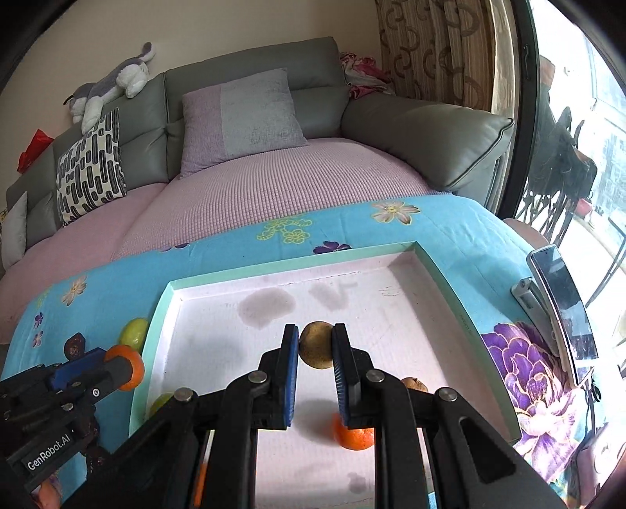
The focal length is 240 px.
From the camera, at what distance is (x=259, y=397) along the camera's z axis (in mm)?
73

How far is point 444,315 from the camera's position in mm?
204

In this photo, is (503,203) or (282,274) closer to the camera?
(282,274)

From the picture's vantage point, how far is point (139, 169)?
71.0 centimetres

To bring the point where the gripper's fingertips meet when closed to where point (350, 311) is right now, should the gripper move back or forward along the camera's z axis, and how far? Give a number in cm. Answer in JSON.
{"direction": "forward", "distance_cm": 10.0}

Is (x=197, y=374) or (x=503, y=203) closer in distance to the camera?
(x=197, y=374)

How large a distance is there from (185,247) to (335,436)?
34.1 centimetres

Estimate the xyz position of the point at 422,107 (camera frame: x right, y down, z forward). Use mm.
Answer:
(304, -444, 496)

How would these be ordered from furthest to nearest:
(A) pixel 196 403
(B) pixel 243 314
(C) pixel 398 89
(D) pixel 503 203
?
(C) pixel 398 89
(D) pixel 503 203
(B) pixel 243 314
(A) pixel 196 403

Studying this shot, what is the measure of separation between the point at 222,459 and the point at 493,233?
1.328 feet

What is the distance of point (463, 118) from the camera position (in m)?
0.39

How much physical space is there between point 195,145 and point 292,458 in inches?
30.77

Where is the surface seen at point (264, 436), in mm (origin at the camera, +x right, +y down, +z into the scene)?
(-36, 126, 147)

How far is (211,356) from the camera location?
203 millimetres

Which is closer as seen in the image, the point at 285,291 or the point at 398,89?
the point at 285,291

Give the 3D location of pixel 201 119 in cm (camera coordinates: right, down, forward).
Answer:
(-35.1, -47.8, 59.8)

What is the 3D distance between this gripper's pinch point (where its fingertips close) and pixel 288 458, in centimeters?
10.2

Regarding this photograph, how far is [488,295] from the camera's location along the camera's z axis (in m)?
0.22

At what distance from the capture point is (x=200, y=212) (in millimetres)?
425

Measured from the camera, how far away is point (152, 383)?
169mm

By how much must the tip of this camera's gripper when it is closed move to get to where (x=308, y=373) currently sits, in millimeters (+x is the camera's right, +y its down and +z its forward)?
(-3, 49, 56)

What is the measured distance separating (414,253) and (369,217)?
0.11 meters

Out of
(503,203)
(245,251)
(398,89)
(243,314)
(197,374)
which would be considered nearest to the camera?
(197,374)

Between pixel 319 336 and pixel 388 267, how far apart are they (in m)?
0.17

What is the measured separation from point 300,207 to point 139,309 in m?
0.31

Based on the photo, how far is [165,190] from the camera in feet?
1.96

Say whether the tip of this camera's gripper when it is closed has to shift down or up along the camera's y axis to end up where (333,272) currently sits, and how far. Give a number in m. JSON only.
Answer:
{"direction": "up", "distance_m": 0.033}
